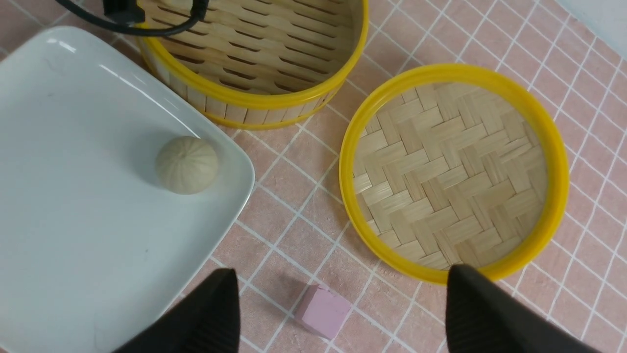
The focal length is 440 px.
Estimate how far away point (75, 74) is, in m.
0.413
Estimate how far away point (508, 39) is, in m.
0.570
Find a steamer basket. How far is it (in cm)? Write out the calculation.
Location: (257, 66)
Endpoints: (148, 64), (355, 64)
Span in pixels = 355 - 148 = 207 px
Physical span ~ 19.3 cm
Distance = focal length * physical span / span in pixels = 440 * 19.3 / 207 = 41.0 cm
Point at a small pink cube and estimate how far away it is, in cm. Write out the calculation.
Location: (323, 308)
Endpoints: (301, 301), (342, 321)
Span in pixels = sqrt((342 - 301)**2 + (321 - 301)**2) = 46 px
Physical span ~ 4.2 cm
Distance = focal length * physical span / span in pixels = 440 * 4.2 / 46 = 40.2 cm
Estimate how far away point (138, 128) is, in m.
0.416
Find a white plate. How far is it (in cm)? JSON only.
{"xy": [109, 240], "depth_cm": 38.7}
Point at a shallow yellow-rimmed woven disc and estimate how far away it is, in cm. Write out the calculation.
Location: (453, 164)
Endpoints: (340, 183), (567, 163)
Span in pixels = sqrt((567 - 340)**2 + (183 - 163)**2) = 228 px
Physical span ~ 22.2 cm
Distance = focal length * physical span / span in pixels = 440 * 22.2 / 228 = 42.8 cm
